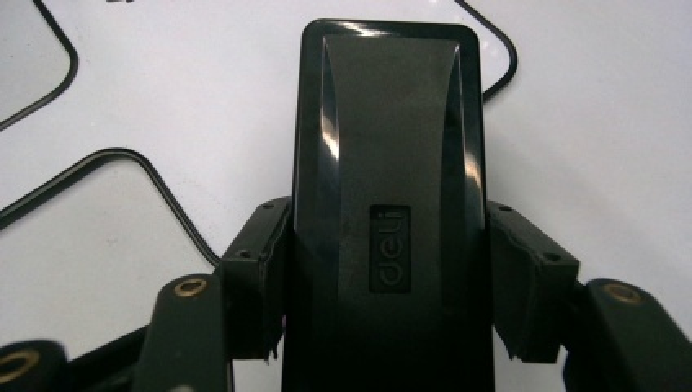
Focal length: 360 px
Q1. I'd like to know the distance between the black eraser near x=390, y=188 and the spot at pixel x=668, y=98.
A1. Roughly 15.3 centimeters

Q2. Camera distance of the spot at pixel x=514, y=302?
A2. Roughly 6.8 centimeters

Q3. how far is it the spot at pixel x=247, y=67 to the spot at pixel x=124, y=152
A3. Roughly 6.3 centimeters

